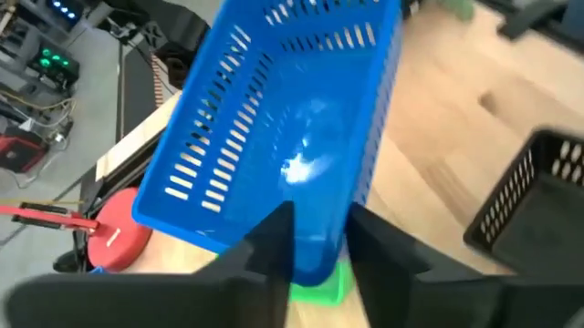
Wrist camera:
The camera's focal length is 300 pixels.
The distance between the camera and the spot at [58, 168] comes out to 112.8 inches.
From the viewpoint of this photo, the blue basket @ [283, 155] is 7.3 inches away.
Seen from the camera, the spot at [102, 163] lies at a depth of 26.7 inches.
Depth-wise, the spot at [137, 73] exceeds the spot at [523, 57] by 100.8 inches.
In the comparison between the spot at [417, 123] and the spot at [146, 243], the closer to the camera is the spot at [417, 123].
